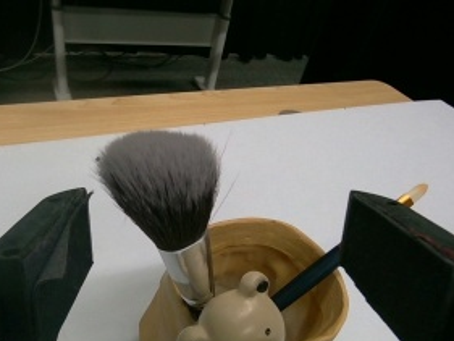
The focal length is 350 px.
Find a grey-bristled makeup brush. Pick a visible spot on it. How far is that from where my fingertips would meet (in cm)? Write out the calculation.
Where the fingertips would meet: at (212, 217), depth: about 11.4 cm
Grey-bristled makeup brush: at (163, 185), depth: about 6.6 cm
Ahead = object depth - fingertip depth = 6.6 - 11.4 = -4.8 cm
Right of the fingertips: about -1.3 cm
Down from the fingertips: about -0.9 cm
Straight-line distance = sqrt(ahead^2 + right^2 + down^2) = sqrt((-4.8)^2 + (-1.3)^2 + (-0.9)^2) = 5.1 cm
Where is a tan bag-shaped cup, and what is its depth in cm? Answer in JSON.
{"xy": [312, 243], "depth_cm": 16.5}
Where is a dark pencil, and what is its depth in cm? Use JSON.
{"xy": [312, 275], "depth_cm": 15.1}
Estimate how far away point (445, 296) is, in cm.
6.7
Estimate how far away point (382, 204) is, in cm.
8.9
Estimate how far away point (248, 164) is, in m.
0.328
